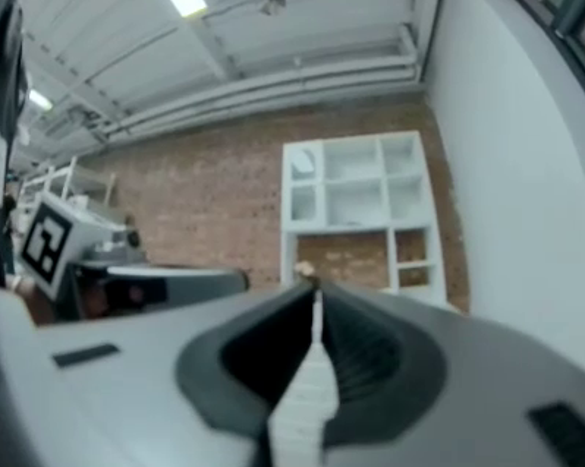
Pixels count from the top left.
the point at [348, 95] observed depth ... 1.69 m.
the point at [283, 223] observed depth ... 1.49 m.
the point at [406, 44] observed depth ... 1.17 m.
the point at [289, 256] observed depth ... 1.57 m.
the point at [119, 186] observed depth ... 2.55 m.
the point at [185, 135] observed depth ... 2.27 m.
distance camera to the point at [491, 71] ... 0.62 m.
